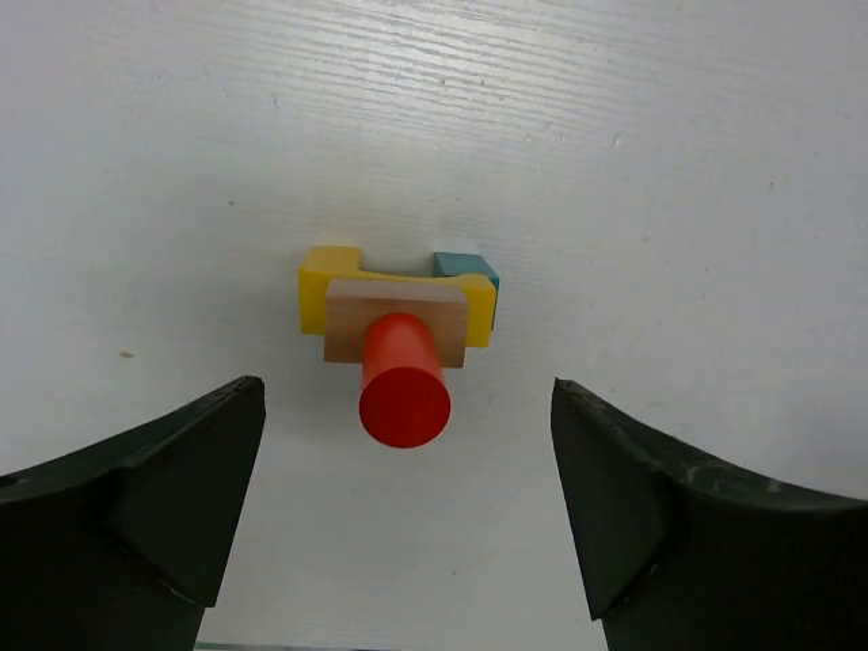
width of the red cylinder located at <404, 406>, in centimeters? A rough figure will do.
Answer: 2 cm.
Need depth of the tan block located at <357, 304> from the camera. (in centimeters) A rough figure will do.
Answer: 18 cm.
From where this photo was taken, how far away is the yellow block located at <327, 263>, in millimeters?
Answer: 234 mm.
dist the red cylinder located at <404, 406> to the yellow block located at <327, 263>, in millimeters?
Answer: 113 mm.
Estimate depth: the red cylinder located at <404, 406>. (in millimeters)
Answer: 139 mm.
